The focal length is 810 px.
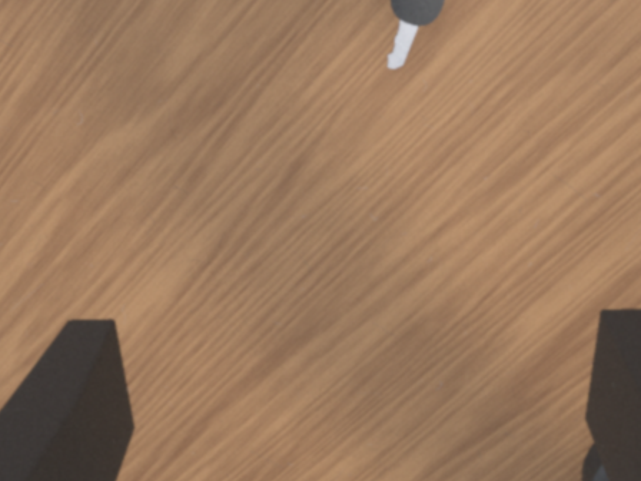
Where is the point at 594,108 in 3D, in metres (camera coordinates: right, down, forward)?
(0.123, -0.059, 0.357)

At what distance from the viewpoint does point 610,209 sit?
1.249 ft

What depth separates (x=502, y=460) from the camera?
45.8 centimetres

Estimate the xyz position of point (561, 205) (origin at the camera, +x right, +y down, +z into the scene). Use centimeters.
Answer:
(11.5, -1.7, 38.0)

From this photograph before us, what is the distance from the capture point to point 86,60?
0.35m

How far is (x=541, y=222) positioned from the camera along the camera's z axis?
385mm

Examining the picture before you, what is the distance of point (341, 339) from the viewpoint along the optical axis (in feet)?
1.38

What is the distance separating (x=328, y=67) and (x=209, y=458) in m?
0.23

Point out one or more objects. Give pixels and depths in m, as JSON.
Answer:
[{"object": "key", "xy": [414, 9], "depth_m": 0.336}]

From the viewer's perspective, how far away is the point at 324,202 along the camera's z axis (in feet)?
1.26

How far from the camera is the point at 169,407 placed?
1.458 ft

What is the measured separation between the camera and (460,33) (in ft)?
1.12

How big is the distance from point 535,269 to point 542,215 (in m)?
0.03
